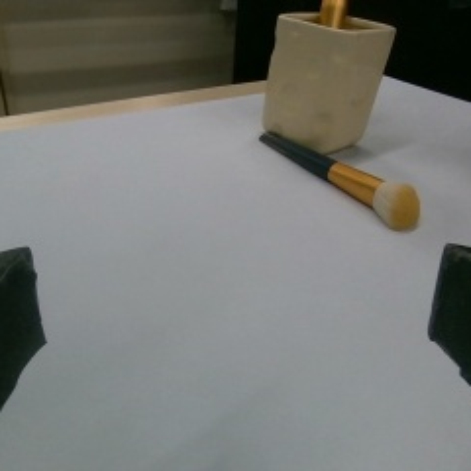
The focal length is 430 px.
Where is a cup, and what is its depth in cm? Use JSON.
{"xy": [326, 59], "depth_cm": 33.9}
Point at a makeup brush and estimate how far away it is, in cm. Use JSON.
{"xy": [389, 197], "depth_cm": 29.8}
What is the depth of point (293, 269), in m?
0.256
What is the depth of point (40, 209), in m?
0.291
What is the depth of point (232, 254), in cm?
26.5
